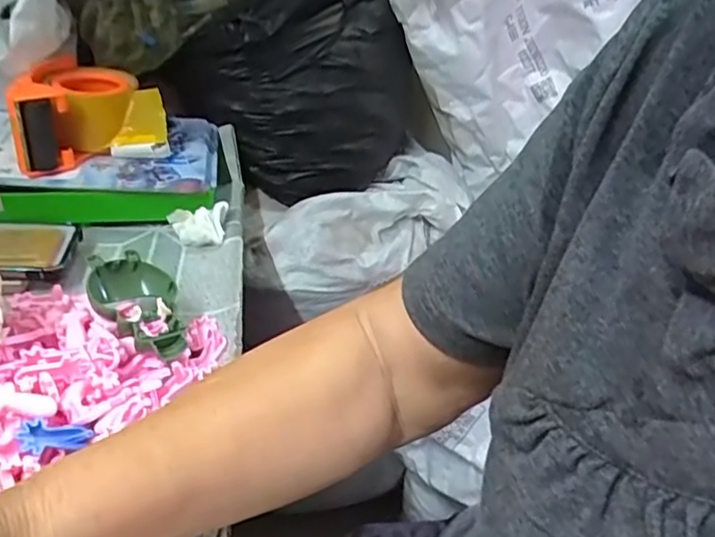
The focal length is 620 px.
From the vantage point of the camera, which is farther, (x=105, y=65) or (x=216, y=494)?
(x=105, y=65)

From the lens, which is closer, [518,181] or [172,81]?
[518,181]

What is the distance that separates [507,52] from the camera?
801 mm

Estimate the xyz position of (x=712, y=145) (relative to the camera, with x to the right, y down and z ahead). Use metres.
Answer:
(0.118, -0.041, 0.208)

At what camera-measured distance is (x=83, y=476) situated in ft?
0.773

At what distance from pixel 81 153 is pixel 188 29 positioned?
160 millimetres

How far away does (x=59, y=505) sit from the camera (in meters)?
0.223

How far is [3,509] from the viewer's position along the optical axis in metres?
0.214

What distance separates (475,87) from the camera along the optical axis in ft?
2.585

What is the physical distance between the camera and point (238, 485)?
276mm

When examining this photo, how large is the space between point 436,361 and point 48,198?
1.312ft

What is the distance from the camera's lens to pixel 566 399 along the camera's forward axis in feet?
0.781

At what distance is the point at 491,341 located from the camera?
0.299m

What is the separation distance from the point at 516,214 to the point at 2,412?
302 millimetres

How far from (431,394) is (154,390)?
0.177 meters

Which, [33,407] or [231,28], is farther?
[231,28]

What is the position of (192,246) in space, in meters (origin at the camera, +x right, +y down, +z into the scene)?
(-0.150, -0.020, 0.567)

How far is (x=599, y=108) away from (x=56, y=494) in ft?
0.827

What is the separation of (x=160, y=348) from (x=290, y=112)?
1.166 ft

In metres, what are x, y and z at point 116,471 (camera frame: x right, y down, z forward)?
(-0.094, 0.080, 0.242)

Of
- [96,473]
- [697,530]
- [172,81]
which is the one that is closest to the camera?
[697,530]

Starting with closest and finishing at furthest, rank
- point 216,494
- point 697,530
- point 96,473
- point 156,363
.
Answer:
1. point 697,530
2. point 96,473
3. point 216,494
4. point 156,363

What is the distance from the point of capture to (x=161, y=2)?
57.8 cm
